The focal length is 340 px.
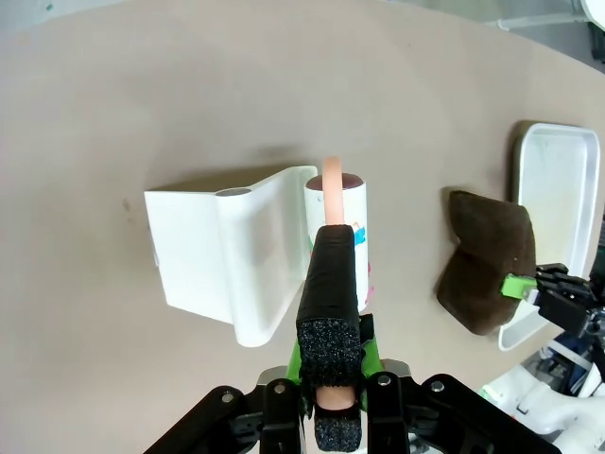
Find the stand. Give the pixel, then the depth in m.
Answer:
(228, 256), 0.213 m

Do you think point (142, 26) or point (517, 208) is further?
point (517, 208)

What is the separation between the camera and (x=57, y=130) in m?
0.217

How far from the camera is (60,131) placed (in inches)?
8.62

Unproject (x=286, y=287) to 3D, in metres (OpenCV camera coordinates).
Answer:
(-0.013, 0.044, 0.272)

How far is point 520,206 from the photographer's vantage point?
0.315 meters

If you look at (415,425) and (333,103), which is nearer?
(415,425)

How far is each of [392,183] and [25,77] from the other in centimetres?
36.1

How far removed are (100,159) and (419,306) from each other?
1.259 ft

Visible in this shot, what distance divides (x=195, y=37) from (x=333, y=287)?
0.235m

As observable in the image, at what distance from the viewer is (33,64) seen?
0.192 meters

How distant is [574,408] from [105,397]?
94.5cm

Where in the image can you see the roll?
(342, 222)

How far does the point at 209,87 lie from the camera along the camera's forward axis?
0.255 meters

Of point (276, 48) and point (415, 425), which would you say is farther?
point (276, 48)

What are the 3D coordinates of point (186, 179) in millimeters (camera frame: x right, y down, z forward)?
(-96, -44, 270)

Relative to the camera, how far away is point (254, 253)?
0.215 meters

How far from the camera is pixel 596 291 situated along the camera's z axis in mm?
265

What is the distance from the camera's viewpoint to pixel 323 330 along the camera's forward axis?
0.103 m
